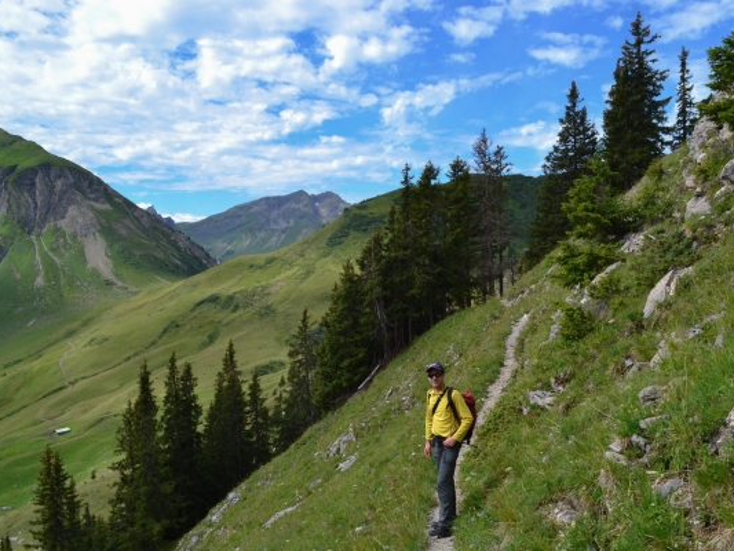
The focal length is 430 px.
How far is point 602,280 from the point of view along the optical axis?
43.2 feet

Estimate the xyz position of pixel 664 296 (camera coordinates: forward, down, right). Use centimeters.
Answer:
(1034, 52, 728)

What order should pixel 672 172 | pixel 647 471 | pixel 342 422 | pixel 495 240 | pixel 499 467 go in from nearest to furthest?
pixel 647 471 < pixel 499 467 < pixel 672 172 < pixel 342 422 < pixel 495 240

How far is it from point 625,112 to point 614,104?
4.15 feet

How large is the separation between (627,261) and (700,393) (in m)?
9.46

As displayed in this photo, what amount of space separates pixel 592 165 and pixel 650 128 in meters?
27.7

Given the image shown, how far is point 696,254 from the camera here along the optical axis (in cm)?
1111

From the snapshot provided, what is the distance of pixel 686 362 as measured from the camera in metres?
6.85

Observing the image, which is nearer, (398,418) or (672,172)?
(672,172)

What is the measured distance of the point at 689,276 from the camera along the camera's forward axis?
9.95 metres

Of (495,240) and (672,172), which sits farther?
(495,240)

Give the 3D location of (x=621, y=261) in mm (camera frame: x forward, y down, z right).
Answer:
(14064, -478, 8457)

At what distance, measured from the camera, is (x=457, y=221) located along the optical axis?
4170cm

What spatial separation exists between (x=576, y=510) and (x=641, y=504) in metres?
1.25

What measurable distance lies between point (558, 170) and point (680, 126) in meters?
28.5

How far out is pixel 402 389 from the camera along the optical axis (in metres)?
28.3

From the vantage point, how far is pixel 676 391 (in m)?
6.09

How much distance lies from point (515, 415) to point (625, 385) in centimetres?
430

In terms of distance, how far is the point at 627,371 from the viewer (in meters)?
9.43

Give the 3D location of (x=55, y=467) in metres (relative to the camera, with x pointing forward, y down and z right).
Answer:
(44.46, 19.09, -30.83)

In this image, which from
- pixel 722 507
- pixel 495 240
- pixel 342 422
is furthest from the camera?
pixel 495 240

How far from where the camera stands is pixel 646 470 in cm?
537

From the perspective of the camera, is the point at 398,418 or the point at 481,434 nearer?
the point at 481,434
